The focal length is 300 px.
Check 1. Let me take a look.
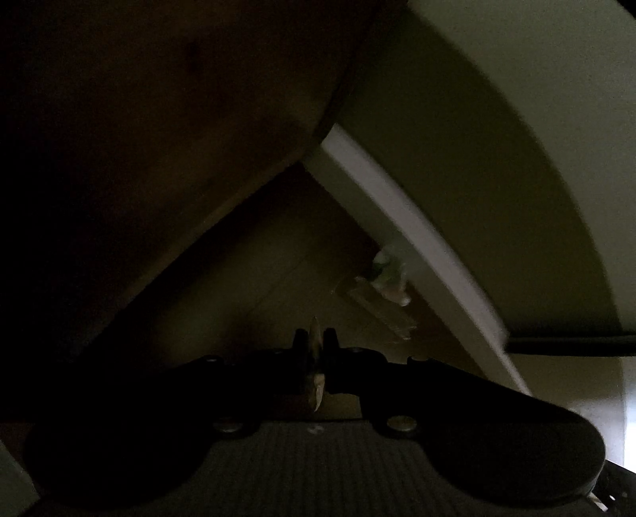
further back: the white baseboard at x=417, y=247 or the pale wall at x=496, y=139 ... The white baseboard.
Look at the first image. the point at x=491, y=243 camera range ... 0.386 m.
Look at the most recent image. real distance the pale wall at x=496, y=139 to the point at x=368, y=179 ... 0.201 m.
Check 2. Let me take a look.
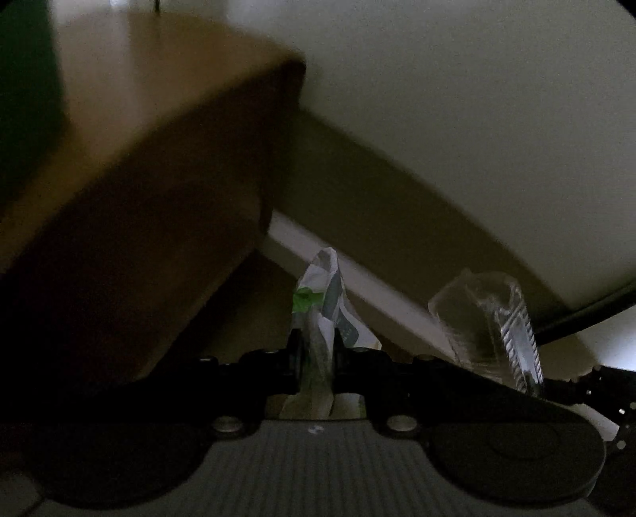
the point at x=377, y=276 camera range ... 0.516 m.
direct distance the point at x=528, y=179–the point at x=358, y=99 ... 0.206 m.
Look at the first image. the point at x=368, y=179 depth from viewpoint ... 0.423 m.
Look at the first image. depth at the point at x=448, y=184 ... 0.369 m.
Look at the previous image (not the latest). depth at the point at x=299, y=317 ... 0.457 m.
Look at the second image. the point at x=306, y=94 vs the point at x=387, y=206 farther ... The point at x=387, y=206.
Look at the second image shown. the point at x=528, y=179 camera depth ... 0.248 m.
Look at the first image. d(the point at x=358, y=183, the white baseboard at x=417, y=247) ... 0.130 m.
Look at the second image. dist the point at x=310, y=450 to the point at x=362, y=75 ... 0.322 m.
